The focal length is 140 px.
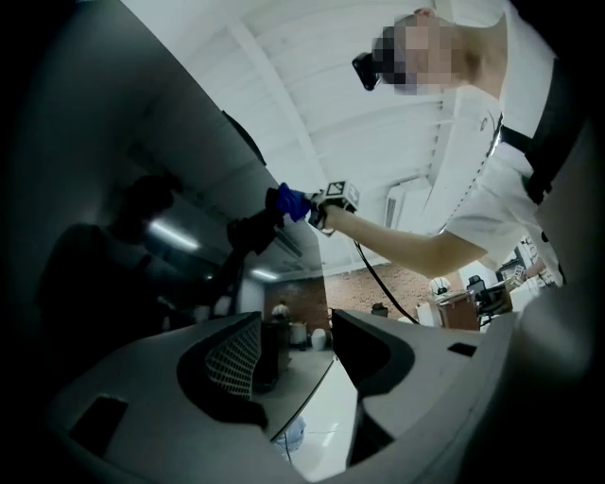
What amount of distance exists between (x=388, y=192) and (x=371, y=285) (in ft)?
10.699

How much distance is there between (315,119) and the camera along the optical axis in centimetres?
125.5

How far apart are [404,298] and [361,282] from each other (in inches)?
58.66

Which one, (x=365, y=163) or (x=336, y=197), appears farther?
(x=365, y=163)

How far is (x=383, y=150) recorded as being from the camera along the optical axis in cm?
160.1

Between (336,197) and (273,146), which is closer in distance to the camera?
(336,197)

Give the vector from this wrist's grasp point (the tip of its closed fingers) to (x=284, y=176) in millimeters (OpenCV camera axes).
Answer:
(-258, -956, 1777)

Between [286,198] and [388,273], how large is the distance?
16.430ft

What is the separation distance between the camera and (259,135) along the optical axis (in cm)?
134.8

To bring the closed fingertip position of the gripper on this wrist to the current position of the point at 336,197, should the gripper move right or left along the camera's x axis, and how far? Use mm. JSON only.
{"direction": "right", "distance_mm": 83}

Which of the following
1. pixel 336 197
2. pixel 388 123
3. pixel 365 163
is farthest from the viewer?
pixel 365 163

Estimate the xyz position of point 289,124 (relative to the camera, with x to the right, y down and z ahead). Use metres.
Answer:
(-0.129, -1.240, 1.269)

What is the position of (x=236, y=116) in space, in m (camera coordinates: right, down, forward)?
(-0.668, -1.277, 1.117)

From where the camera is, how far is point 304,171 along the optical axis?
6.031ft

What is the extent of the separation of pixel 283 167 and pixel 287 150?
0.830 feet

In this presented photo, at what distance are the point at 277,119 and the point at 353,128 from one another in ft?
2.803

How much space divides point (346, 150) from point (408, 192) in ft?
4.309

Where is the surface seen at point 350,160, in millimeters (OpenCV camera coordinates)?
(653, -1094, 1733)

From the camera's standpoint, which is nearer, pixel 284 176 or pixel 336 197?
pixel 336 197

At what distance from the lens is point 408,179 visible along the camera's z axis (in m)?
1.998

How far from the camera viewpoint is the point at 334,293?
4751 mm

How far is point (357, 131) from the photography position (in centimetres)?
138.5

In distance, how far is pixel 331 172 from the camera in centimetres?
189.6

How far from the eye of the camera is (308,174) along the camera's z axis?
74.29 inches

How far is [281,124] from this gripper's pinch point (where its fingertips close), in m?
1.745

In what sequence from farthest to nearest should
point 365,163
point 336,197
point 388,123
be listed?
point 365,163
point 388,123
point 336,197
